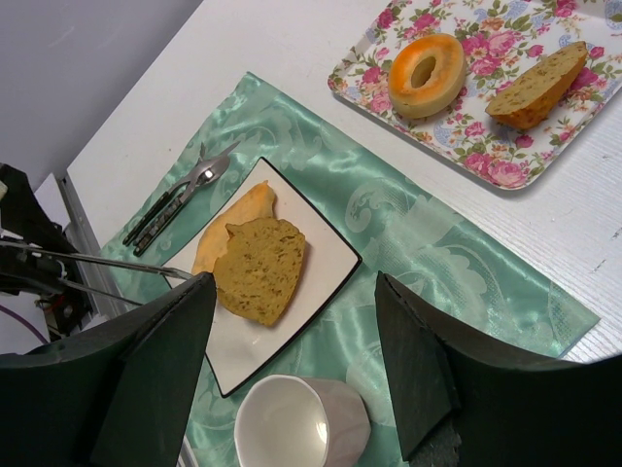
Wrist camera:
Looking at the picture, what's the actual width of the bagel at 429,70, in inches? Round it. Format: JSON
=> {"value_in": 3}
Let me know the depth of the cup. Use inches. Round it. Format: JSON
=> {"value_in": 13}
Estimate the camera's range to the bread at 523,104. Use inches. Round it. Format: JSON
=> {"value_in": 13}
